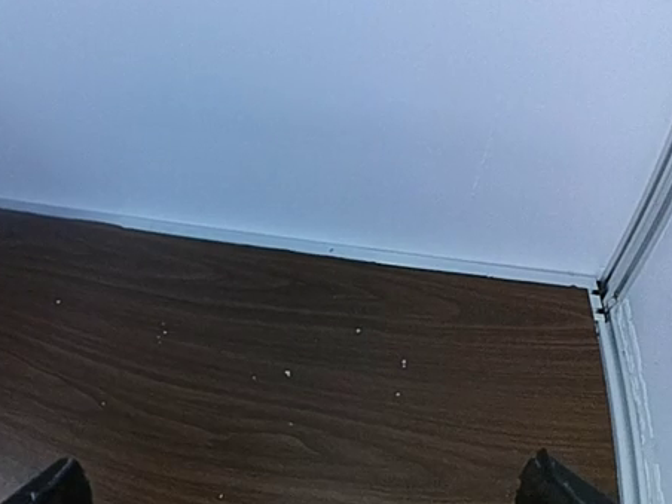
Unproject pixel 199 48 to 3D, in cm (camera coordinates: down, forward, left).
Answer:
(-20.2, 46.1, 13.3)

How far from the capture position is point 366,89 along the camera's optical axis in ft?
1.54

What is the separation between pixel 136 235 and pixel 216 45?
27.0cm

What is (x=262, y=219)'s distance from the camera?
60.3cm

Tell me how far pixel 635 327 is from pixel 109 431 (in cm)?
57.5

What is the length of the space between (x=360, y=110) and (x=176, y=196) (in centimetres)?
25.9

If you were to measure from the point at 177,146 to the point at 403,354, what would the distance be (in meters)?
0.34

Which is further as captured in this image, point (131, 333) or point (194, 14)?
point (131, 333)

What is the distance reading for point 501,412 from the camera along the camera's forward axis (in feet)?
1.46

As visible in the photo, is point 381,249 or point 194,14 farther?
point 381,249

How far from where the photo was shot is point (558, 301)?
1.791ft

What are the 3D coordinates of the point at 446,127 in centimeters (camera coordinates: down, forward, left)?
(-12.3, 48.4, -11.1)

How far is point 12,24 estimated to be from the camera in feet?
1.50

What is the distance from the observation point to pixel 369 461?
41.1 cm

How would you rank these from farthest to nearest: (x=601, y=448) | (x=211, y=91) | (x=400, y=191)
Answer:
(x=400, y=191)
(x=211, y=91)
(x=601, y=448)

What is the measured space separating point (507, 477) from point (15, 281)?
584 mm

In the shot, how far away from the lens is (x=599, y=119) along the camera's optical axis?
17.53 inches

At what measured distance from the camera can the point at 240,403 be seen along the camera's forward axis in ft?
1.47

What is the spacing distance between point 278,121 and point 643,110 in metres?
0.38

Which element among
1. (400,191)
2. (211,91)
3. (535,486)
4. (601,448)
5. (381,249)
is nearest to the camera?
(535,486)

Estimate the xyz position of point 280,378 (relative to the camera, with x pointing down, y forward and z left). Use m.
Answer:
(0.120, 0.468, 0.052)

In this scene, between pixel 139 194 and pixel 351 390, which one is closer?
pixel 351 390

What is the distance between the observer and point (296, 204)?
57.9 centimetres
